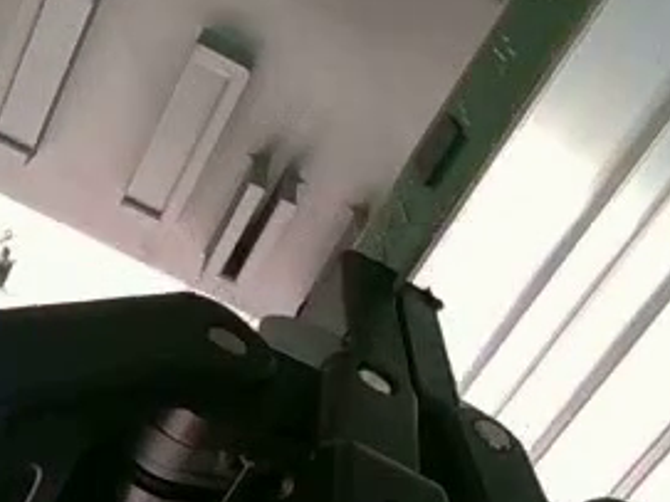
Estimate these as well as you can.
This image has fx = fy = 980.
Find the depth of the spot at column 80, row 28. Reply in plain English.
The spot at column 80, row 28 is at a depth of 28.4 cm.
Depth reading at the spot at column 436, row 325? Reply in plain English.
The z-distance from the camera to the spot at column 436, row 325 is 15.6 cm.
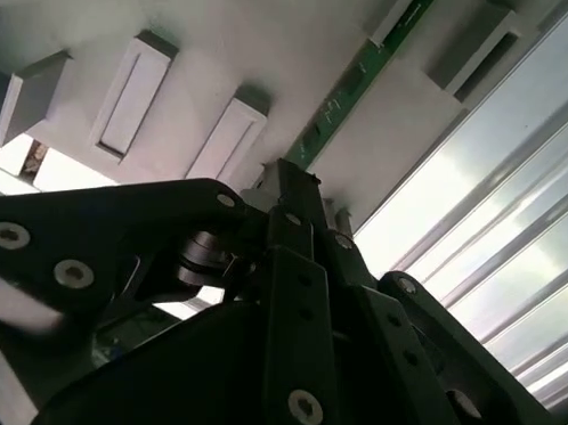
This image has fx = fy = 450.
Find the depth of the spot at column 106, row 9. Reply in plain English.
The spot at column 106, row 9 is at a depth of 18.4 cm.
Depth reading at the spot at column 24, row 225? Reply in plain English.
The z-distance from the camera to the spot at column 24, row 225 is 7.5 cm.
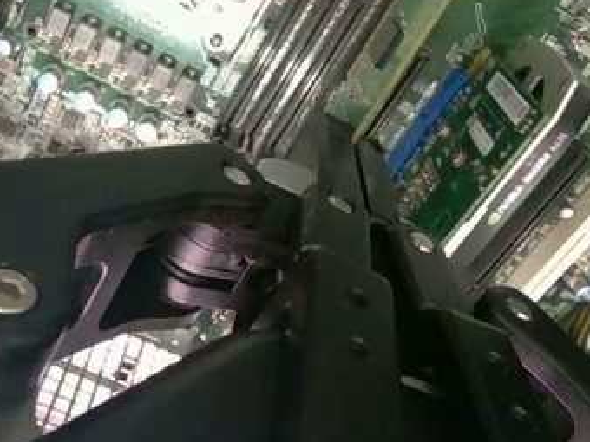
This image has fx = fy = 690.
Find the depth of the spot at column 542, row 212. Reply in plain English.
The spot at column 542, row 212 is at a depth of 28.8 cm.
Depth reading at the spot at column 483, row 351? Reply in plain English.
The z-distance from the camera to the spot at column 483, row 351 is 9.6 cm.
